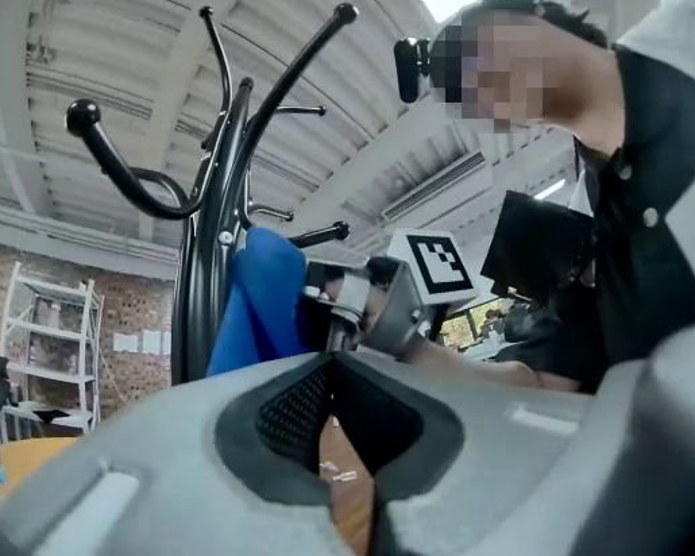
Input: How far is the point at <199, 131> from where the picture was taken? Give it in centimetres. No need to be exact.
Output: Looks like 126 cm.
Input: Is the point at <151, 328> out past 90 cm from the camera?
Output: Yes
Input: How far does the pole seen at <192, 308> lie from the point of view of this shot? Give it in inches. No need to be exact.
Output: About 5 in from the camera.
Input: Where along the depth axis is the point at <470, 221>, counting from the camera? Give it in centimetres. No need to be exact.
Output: Maybe 388 cm.
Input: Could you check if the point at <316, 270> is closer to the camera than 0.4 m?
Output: Yes
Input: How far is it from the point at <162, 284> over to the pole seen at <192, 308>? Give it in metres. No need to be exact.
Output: That's roughly 3.30 m.
